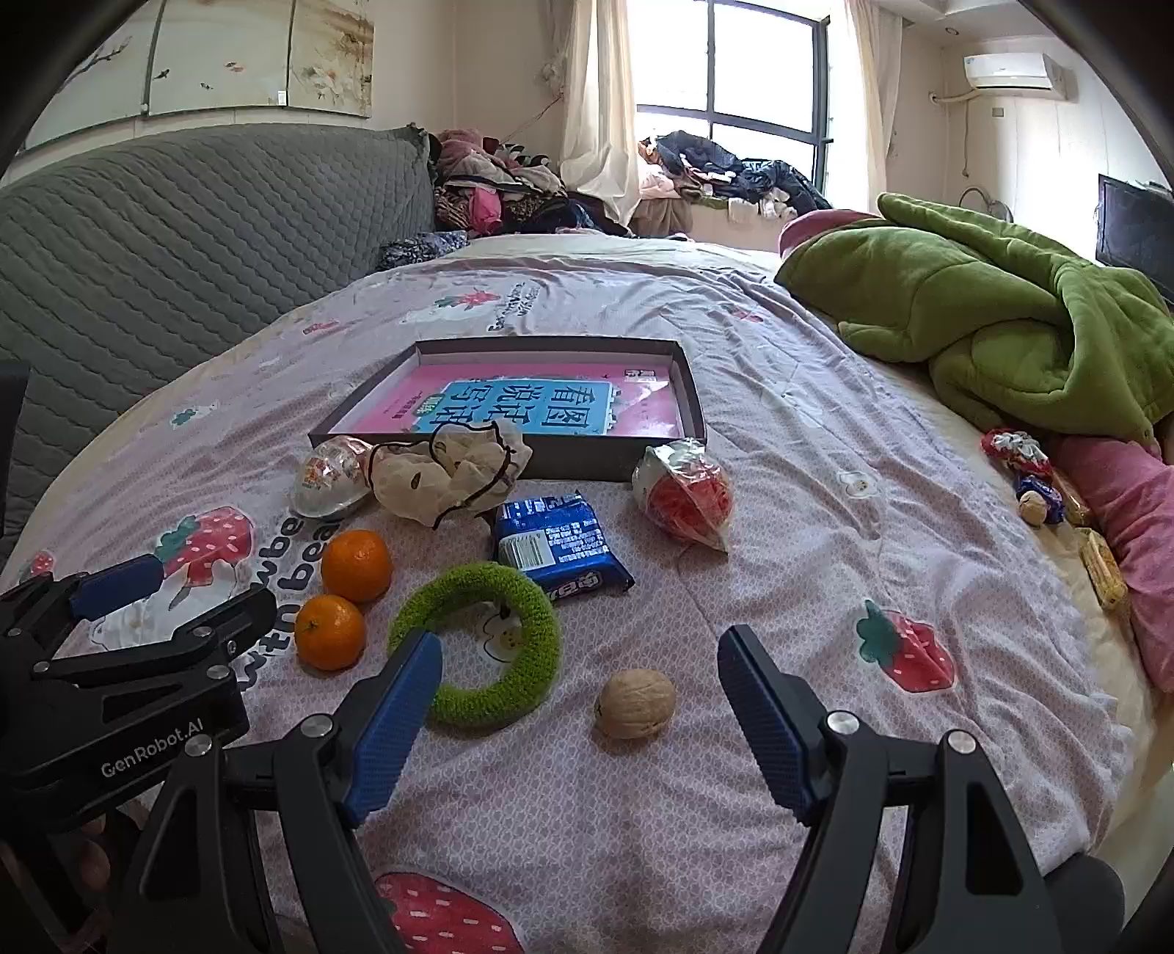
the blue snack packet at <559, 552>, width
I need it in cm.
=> ~5.7 centimeters
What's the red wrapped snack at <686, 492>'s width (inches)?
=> ~2.2 inches
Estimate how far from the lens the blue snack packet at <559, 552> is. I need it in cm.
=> ~21.5 centimeters
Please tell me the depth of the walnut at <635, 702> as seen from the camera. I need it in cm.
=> ~16.0 centimeters
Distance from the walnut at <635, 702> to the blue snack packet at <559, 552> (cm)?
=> ~8.3 centimeters
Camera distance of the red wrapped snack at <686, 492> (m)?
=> ~0.220 meters
